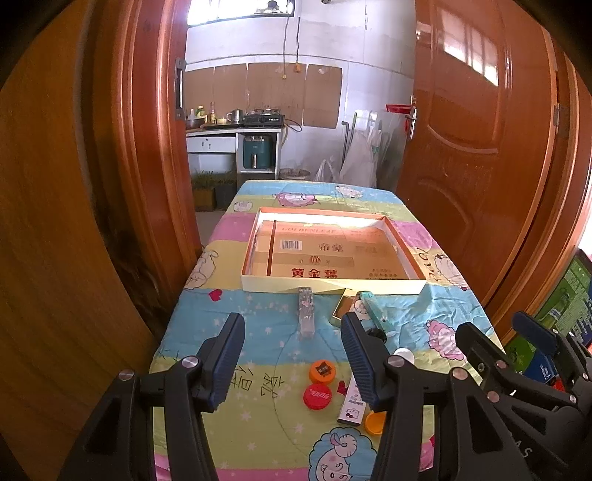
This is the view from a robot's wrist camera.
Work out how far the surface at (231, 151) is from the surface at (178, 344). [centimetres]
172.2 cm.
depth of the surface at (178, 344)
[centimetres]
25.0 cm.
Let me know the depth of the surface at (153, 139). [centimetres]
21.7 cm.
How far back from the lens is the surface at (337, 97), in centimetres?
175.1 cm.
